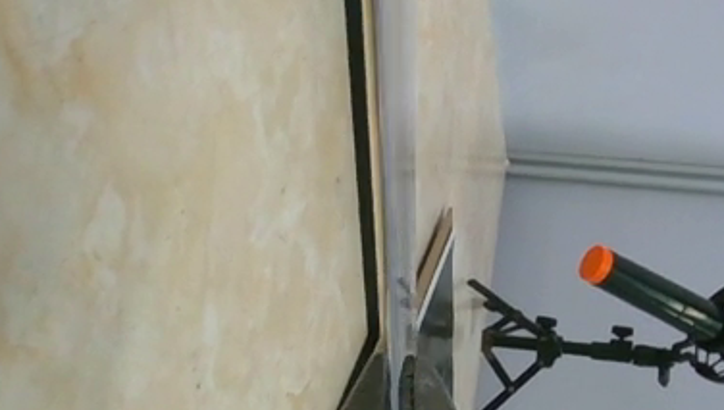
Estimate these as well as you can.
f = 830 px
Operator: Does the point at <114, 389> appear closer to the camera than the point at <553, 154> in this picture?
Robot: yes
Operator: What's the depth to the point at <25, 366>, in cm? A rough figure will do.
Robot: Roughly 16 centimetres from the viewpoint.
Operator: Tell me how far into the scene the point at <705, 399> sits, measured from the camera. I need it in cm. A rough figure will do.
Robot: It's roughly 95 centimetres from the lens.
